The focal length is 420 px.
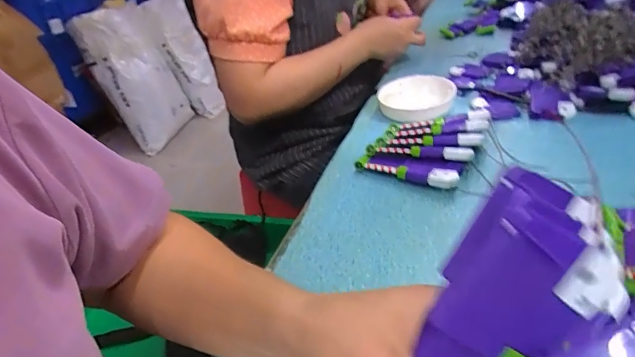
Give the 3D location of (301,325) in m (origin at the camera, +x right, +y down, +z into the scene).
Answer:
(-0.008, 0.075, 0.213)

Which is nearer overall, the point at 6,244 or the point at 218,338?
the point at 6,244

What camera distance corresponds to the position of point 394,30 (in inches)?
28.64

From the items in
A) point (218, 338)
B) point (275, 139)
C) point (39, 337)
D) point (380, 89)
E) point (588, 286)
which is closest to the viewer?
point (588, 286)

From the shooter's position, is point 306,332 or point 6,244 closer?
point 6,244

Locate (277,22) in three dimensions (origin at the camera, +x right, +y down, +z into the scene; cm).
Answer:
(-6.0, -23.5, 64.8)

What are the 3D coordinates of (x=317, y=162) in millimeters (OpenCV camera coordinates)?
(1, -32, 825)

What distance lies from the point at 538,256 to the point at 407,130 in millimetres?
355

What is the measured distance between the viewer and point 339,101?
2.716 ft

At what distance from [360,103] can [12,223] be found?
68.2 centimetres

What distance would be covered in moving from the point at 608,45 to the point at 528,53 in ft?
0.448

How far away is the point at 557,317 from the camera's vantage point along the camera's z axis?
0.544 ft

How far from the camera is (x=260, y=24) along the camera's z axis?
2.094 feet

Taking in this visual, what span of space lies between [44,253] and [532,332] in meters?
0.214

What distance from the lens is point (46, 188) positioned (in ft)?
0.706

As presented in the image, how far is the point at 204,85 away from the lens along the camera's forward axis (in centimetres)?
269.2

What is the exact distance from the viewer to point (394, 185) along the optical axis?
469 mm

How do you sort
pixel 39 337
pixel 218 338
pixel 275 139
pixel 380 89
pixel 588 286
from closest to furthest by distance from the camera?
pixel 588 286 < pixel 39 337 < pixel 218 338 < pixel 380 89 < pixel 275 139

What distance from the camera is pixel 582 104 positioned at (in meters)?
0.569

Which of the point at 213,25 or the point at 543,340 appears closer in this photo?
the point at 543,340

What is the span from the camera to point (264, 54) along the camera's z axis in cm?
66.3

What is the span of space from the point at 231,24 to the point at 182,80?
7.327ft

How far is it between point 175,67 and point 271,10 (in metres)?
2.261
